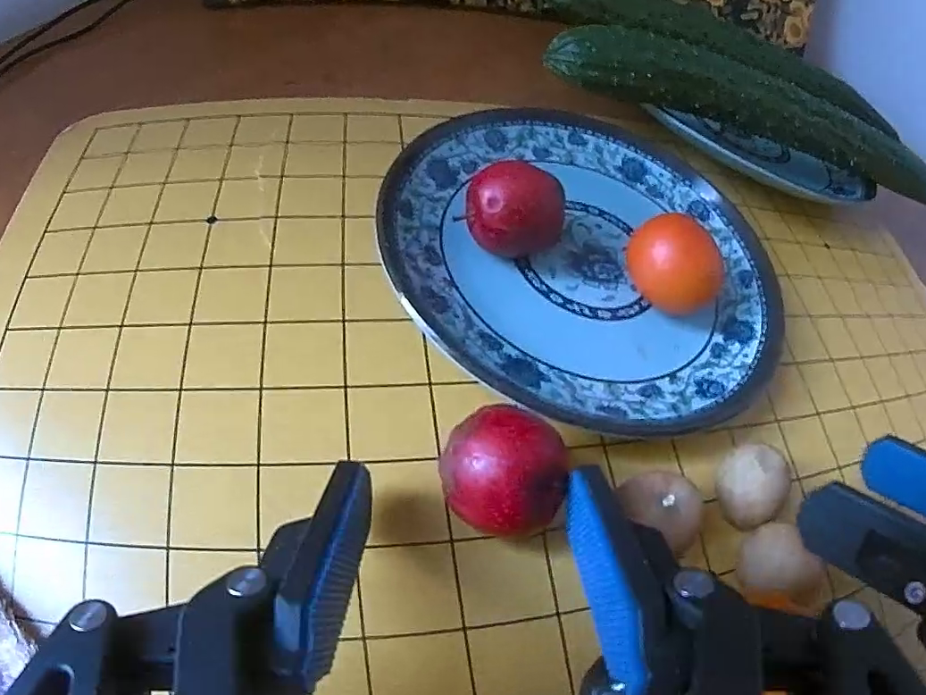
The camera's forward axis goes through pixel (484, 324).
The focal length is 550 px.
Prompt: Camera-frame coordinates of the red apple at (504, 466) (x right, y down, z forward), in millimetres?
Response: (8, 27, 111)

